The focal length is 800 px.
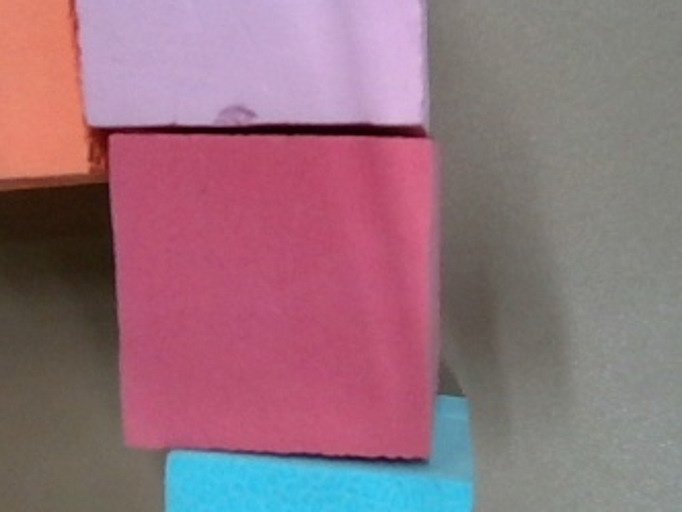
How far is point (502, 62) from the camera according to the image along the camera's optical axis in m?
0.197

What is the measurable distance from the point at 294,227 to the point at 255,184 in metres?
0.010

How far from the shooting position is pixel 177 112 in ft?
0.487

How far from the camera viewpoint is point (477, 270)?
0.202 m

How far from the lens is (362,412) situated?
148mm

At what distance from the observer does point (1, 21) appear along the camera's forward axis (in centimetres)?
15.1

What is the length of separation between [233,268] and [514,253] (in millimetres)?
82

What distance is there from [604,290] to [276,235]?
95 mm

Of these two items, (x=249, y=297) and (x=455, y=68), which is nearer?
(x=249, y=297)

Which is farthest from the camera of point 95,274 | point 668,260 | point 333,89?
point 95,274

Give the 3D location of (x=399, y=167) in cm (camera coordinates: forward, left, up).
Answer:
(14.4, -1.1, 1.6)

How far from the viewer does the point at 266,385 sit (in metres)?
0.150

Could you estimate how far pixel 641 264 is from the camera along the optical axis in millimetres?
196

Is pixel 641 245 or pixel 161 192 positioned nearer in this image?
pixel 161 192

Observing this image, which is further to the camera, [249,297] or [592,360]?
[592,360]

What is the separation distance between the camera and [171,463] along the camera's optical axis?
0.143m

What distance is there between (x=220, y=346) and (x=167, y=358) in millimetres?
10

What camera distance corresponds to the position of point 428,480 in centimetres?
13.8

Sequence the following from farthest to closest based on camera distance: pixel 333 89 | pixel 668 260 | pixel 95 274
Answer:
pixel 95 274 → pixel 668 260 → pixel 333 89

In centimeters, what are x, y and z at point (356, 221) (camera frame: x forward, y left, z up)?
(14.5, -0.3, 0.6)

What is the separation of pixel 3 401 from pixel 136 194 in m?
0.103

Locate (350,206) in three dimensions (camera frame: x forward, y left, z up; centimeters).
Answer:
(14.5, -0.2, 0.9)
